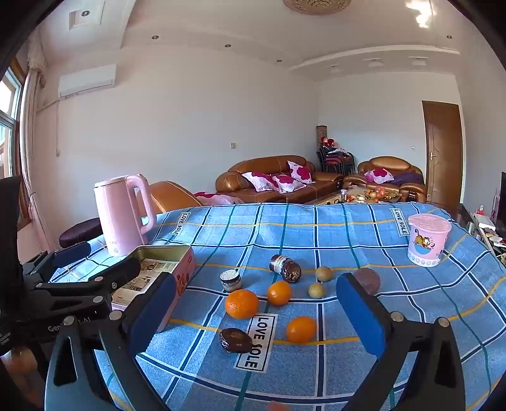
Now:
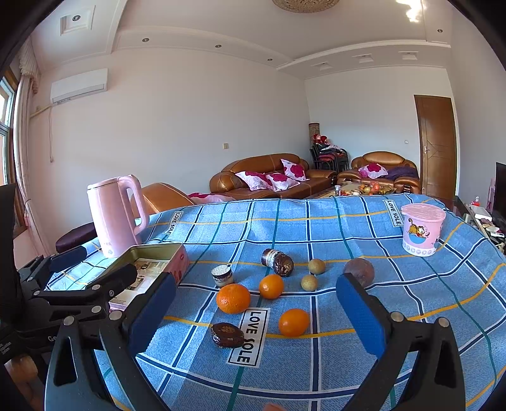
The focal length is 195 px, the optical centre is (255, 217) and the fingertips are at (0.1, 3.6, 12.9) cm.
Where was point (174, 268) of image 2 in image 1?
[182, 270]
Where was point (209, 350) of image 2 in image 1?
[217, 354]
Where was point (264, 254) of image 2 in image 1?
[272, 260]
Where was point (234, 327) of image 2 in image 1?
[242, 332]
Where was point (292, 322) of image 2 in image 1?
[299, 329]
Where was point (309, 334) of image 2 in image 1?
[315, 341]
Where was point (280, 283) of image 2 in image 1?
[288, 289]
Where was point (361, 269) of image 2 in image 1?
[367, 278]
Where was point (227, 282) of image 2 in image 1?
[235, 287]
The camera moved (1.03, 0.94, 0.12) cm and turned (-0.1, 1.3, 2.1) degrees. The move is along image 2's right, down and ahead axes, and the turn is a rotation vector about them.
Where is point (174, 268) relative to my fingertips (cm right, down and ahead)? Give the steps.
Same point in image 1: (182, 270)
Lens distortion: small
Corrected for the turn = (182, 270) rotated by (0.1, -1.3, -2.1) degrees = (179, 273)
Parallax in x = 179 - 174 = 5 px, too small to triangulate
Estimated depth ≈ 31.7 cm
Right of the camera ≈ -14.4 cm
Down from the camera ≈ 9.0 cm
From the fingertips = (right, down, depth) - fingertips = (-14.4, 9.0, 31.7) - (0.1, 3.6, 12.9) = (-14.5, 5.4, 18.8) cm
Between the fingers? no
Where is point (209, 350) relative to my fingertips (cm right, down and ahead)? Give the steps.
Same point in image 1: (217, 354)
Lens distortion: too large to triangulate
Estimated depth ≈ 18.3 cm
Right of the camera ≈ -5.3 cm
Down from the camera ≈ 15.4 cm
From the fingertips = (right, down, depth) - fingertips = (-5.3, 15.4, 18.3) - (0.1, 3.6, 12.9) = (-5.4, 11.8, 5.4) cm
Between the fingers? no
